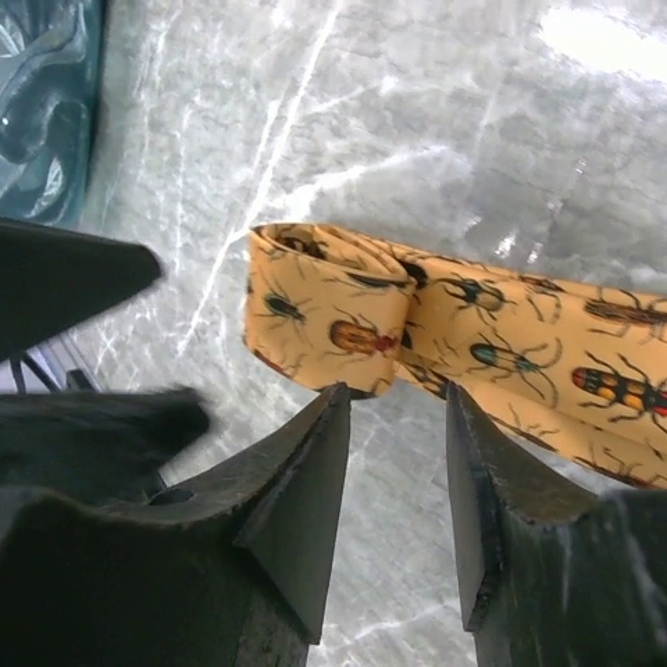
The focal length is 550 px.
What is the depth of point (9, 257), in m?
0.142
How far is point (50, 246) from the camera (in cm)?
14.6
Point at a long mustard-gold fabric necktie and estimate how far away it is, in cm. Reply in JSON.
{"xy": [662, 392], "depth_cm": 13.8}
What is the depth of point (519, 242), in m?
0.173
